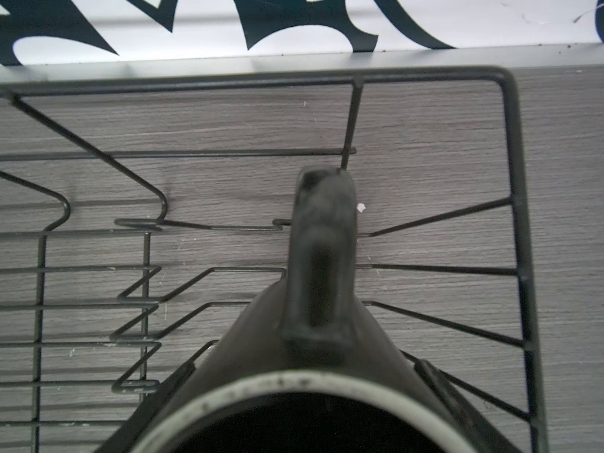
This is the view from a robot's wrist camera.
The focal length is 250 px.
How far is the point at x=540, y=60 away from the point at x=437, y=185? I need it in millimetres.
Best guess: 148 millimetres.
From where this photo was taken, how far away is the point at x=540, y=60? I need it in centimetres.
Estimated at 22.8 centimetres.
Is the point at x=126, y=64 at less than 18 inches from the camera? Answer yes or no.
Yes
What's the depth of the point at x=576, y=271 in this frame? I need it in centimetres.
20.8 centimetres from the camera.
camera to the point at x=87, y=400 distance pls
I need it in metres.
Depth: 0.197 metres.
